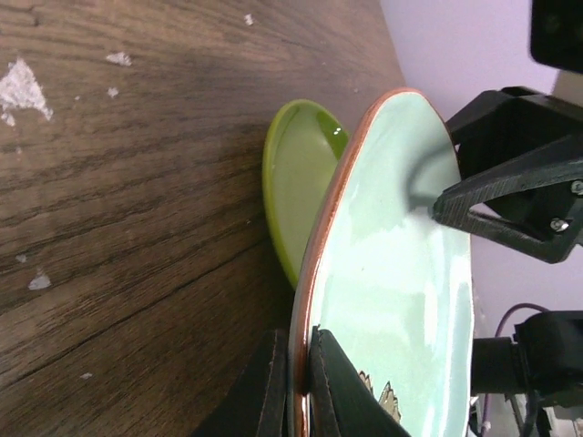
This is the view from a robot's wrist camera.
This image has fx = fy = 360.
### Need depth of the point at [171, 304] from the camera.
About 5.2 in.

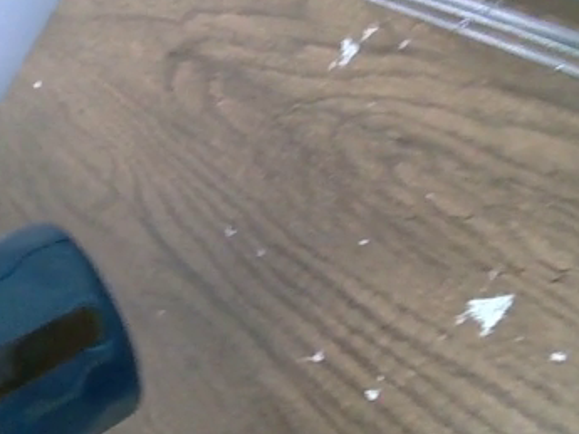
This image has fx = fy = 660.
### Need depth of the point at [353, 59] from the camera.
About 14.1 in.

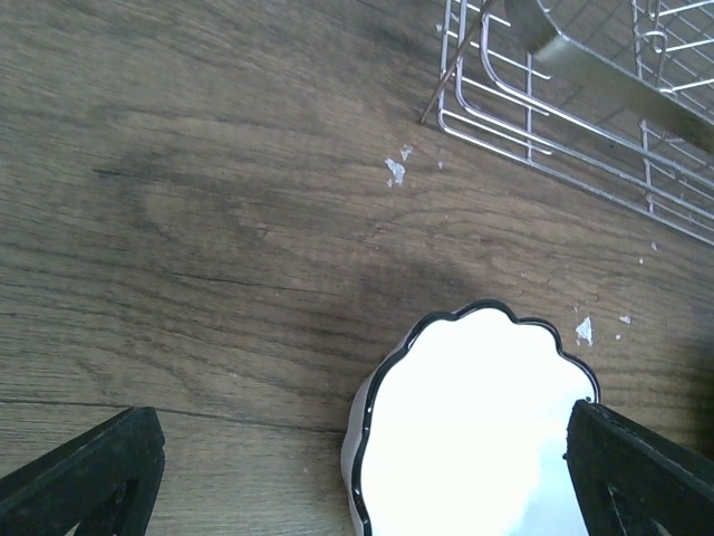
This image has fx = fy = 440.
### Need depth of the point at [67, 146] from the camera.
About 7.4 in.

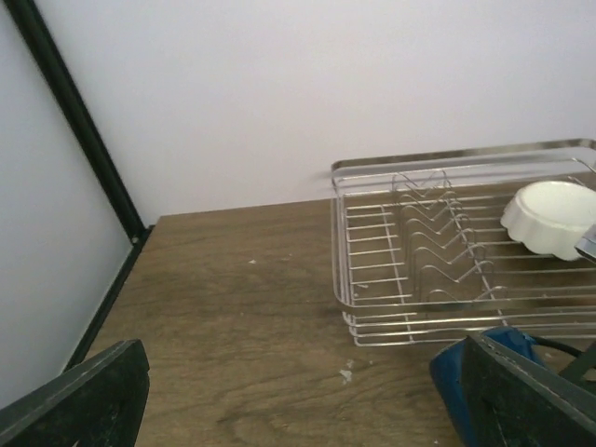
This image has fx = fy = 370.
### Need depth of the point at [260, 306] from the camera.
About 20.4 in.

